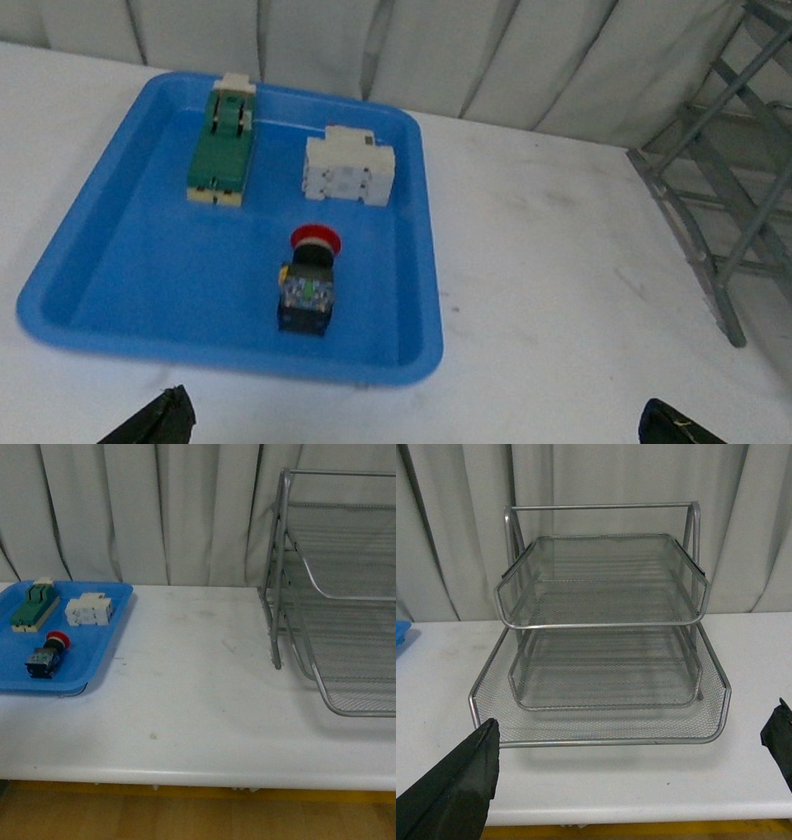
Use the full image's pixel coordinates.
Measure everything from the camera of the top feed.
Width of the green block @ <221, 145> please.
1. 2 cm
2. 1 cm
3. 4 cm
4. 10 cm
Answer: 3
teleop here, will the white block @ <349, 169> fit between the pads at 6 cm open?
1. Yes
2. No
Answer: 2
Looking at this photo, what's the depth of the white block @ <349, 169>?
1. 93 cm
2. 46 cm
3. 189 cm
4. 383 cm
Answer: 2
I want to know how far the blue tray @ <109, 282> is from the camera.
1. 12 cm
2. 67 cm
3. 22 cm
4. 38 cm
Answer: 4
